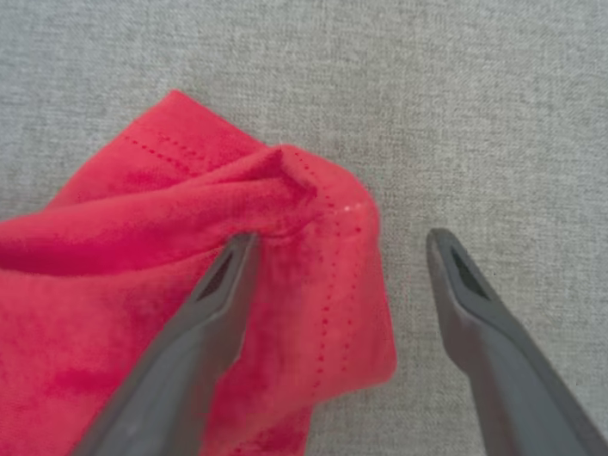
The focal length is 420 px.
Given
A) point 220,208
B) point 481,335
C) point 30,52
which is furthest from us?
point 30,52

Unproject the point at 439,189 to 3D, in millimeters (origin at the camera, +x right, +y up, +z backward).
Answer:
(38, 11, -116)

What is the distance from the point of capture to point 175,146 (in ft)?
0.39

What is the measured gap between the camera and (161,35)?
12.5cm

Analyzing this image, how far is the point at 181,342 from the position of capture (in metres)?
0.08

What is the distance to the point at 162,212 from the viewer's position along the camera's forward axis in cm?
10.5

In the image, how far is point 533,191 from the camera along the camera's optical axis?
11.5 cm

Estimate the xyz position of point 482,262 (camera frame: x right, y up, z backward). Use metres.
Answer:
(0.050, -0.010, -0.114)

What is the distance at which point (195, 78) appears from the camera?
0.12 meters

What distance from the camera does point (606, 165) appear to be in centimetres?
11.4

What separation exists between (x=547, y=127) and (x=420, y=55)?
1.71 inches

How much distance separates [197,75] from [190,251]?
5.1 cm

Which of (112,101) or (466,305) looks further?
(112,101)

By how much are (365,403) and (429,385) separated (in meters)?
0.02

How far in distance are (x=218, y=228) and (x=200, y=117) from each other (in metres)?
0.03

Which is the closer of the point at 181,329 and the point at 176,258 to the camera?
the point at 181,329

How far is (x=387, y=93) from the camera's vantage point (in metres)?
0.12

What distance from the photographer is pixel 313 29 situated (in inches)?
4.83

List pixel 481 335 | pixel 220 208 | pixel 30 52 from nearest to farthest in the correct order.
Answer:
pixel 481 335, pixel 220 208, pixel 30 52

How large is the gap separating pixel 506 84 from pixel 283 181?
73 mm

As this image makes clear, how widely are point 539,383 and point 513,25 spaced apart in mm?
107

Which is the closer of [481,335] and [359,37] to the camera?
[481,335]

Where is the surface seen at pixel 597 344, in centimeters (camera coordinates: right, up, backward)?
(8.5, -3.4, -11.1)
